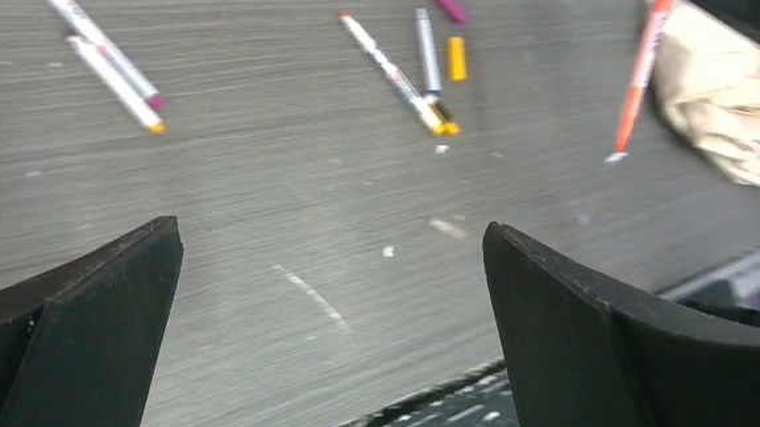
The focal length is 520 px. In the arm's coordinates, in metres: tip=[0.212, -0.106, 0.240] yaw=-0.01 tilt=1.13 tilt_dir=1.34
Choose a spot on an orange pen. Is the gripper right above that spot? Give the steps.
Orange pen: pixel (647, 52)
Spot straight below the gripper: (195, 254)
Offset right in the picture ≈ 0.267 m
Offset up in the picture ≈ 0.137 m
Picture right, in the arm's axes = (cos(yaw), sin(yaw)) = (cos(-0.01), sin(-0.01)) = (1.000, -0.010)
Picture up, in the arm's axes = (-sin(yaw), cos(yaw)) = (0.010, 1.000)
Move = offset right × picture right + offset up × picture up = 0.267 × (1.000, -0.010) + 0.137 × (0.010, 1.000) = (0.268, 0.134) m
New position = tip + move = (0.212, -0.106) + (0.268, 0.134) = (0.480, 0.028) m
Distance to move = √(0.268² + 0.134²) = 0.300 m
Lined up (within 0.02 m)? 0.300 ≥ 0.02, so no
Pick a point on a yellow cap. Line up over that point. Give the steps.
Yellow cap: pixel (457, 42)
Spot straight below the gripper: (195, 254)
Offset right in the picture ≈ 0.223 m
Offset up in the picture ≈ 0.197 m
Picture right, in the arm's axes = (cos(yaw), sin(yaw)) = (cos(-0.01), sin(-0.01)) = (1.000, -0.010)
Picture up, in the arm's axes = (-sin(yaw), cos(yaw)) = (0.010, 1.000)
Move = offset right × picture right + offset up × picture up = 0.223 × (1.000, -0.010) + 0.197 × (0.010, 1.000) = (0.225, 0.195) m
New position = tip + move = (0.212, -0.106) + (0.225, 0.195) = (0.437, 0.089) m
Distance to move = √(0.225² + 0.195²) = 0.298 m
Lined up before moving (within 0.02 m)? 0.298 ≥ 0.02, so no
